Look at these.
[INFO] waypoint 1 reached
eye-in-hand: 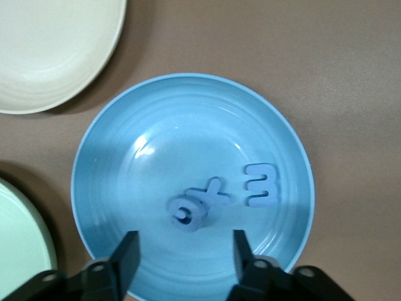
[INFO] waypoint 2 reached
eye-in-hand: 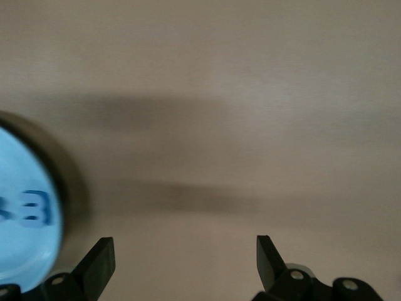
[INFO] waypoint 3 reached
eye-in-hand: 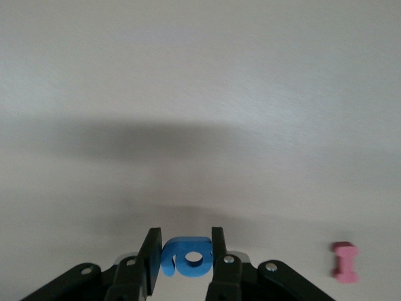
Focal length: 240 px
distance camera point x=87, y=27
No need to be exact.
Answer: 7 in
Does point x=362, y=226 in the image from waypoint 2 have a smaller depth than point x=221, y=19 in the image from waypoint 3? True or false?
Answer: false
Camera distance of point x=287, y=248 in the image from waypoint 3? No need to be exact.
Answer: 8 in
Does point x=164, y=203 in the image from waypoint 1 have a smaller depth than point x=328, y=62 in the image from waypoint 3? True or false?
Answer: false
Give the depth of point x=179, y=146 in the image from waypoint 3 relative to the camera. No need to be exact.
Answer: 8 in
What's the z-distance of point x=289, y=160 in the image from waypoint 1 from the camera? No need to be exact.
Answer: 8 in
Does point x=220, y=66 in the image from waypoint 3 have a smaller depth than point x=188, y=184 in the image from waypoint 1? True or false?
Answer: true
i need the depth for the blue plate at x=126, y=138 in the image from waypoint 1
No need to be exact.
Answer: 8 in
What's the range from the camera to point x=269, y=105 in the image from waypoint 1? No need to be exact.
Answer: 7 in
